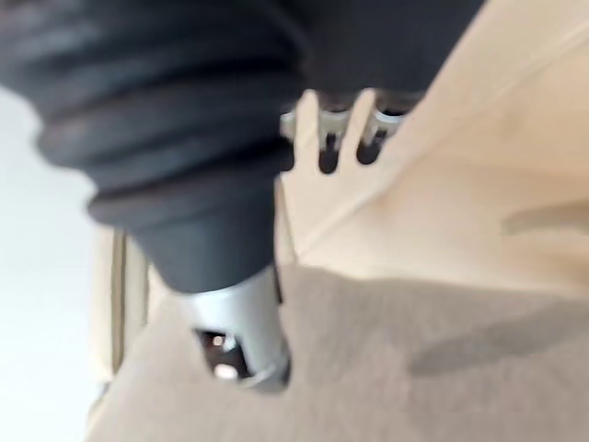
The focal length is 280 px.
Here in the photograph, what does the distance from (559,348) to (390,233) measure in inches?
11.01

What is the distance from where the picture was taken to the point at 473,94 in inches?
11.01

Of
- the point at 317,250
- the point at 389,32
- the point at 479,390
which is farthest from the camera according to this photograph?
the point at 317,250

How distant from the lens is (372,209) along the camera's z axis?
395 mm

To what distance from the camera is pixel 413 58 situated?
0.257ft

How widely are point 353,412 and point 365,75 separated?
109mm

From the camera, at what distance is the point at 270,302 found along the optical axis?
7.5 centimetres

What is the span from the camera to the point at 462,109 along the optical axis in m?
0.289

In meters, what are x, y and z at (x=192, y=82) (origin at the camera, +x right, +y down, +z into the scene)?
(-0.015, -0.024, 0.045)

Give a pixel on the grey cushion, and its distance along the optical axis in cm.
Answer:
[414,369], 9.8 cm

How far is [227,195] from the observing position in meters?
0.053

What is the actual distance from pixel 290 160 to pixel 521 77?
0.304 metres

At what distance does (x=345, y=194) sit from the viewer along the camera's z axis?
17.40 inches

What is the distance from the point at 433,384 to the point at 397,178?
0.304 m

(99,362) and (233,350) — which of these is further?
(99,362)

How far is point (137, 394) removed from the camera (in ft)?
0.373

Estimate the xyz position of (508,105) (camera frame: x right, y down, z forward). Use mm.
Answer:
(203, -116, 255)

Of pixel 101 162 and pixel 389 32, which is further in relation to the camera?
pixel 389 32
